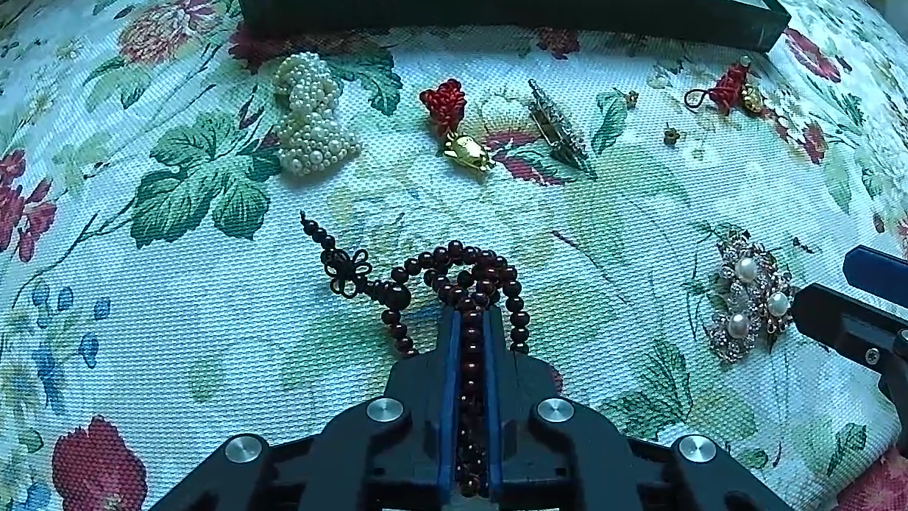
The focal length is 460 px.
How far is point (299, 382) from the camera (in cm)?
12.4
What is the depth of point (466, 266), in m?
0.15
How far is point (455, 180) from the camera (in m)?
0.17
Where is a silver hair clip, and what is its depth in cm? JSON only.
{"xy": [756, 291], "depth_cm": 14.4}
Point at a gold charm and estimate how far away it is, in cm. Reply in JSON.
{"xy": [465, 152], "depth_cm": 16.9}
